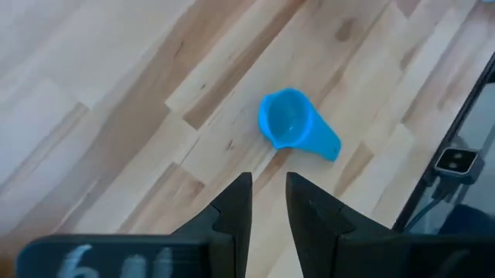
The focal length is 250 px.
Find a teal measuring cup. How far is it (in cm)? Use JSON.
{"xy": [290, 127], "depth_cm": 29.0}
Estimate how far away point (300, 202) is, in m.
0.085
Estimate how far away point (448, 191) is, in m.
0.365
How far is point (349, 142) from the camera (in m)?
0.340
